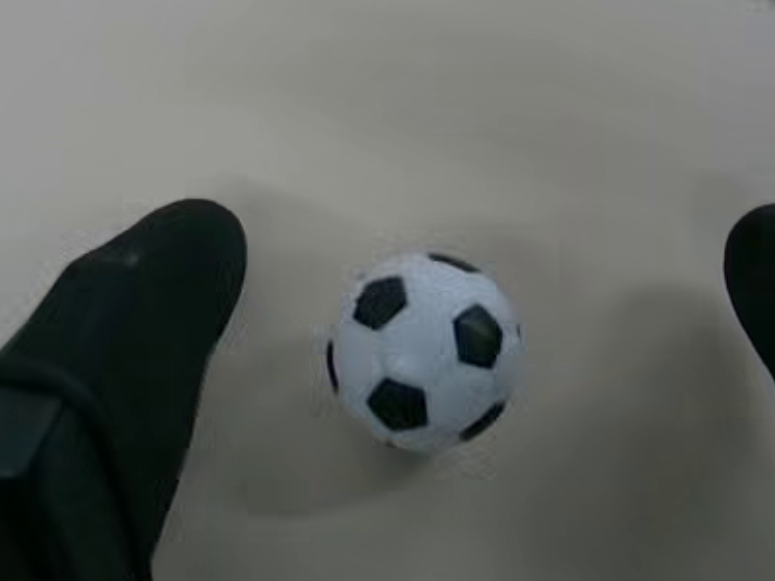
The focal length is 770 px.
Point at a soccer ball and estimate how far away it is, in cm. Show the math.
Pixel: (423, 353)
Opposite edges: (388, 443), (464, 262)
Size in the image = √((464 - 388)² + (443 - 262)²) = 196 px
Physical size ≈ 2.2 cm
Depth = focal length × physical size / size in the image = 770 × 2.2 / 196 = 8.6 cm
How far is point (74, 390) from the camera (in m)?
0.061
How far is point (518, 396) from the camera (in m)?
0.099
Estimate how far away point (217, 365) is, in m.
0.100
